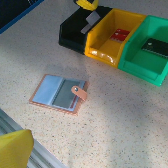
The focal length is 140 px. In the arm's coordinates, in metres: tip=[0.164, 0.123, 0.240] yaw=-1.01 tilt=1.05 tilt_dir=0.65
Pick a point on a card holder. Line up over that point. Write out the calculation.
Card holder: pixel (59, 93)
Going straight down, the gripper lands at: (118, 162)
Offset right in the picture ≈ -0.153 m
Offset up in the picture ≈ 0.175 m
Picture right, in the arm's axes = (cos(yaw), sin(yaw)) = (cos(-1.01), sin(-1.01)) = (0.532, -0.847)
Picture up, in the arm's axes = (-sin(yaw), cos(yaw)) = (0.847, 0.532)
Move = offset right * picture right + offset up * picture up = -0.153 * (0.532, -0.847) + 0.175 * (0.847, 0.532) = (0.067, 0.223) m
New position = tip + move = (0.164, 0.123) + (0.067, 0.223) = (0.231, 0.346) m
Length of the move = sqrt(0.067^2 + 0.223^2) = 0.233 m
Lined up to begin with (within 0.02 m)? 0.233 >= 0.02, so no
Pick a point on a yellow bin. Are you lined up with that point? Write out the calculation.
Yellow bin: pixel (102, 52)
Going straight down, the gripper lands at: (118, 162)
Offset right in the picture ≈ -0.022 m
Offset up in the picture ≈ 0.277 m
Picture right, in the arm's axes = (cos(yaw), sin(yaw)) = (cos(-1.01), sin(-1.01)) = (0.532, -0.847)
Picture up, in the arm's axes = (-sin(yaw), cos(yaw)) = (0.847, 0.532)
Move = offset right * picture right + offset up * picture up = -0.022 * (0.532, -0.847) + 0.277 * (0.847, 0.532) = (0.223, 0.166) m
New position = tip + move = (0.164, 0.123) + (0.223, 0.166) = (0.387, 0.289) m
Length of the move = sqrt(0.223^2 + 0.166^2) = 0.278 m
Lined up (within 0.02 m)? 0.278 >= 0.02, so no
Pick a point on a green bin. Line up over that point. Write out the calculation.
Green bin: pixel (151, 66)
Going straight down, the gripper lands at: (118, 162)
Offset right in the picture ≈ 0.113 m
Offset up in the picture ≈ 0.241 m
Picture right, in the arm's axes = (cos(yaw), sin(yaw)) = (cos(-1.01), sin(-1.01)) = (0.532, -0.847)
Picture up, in the arm's axes = (-sin(yaw), cos(yaw)) = (0.847, 0.532)
Move = offset right * picture right + offset up * picture up = 0.113 * (0.532, -0.847) + 0.241 * (0.847, 0.532) = (0.264, 0.033) m
New position = tip + move = (0.164, 0.123) + (0.264, 0.033) = (0.428, 0.156) m
Length of the move = sqrt(0.264^2 + 0.033^2) = 0.266 m
Lined up to begin with (within 0.02 m)? 0.266 >= 0.02, so no
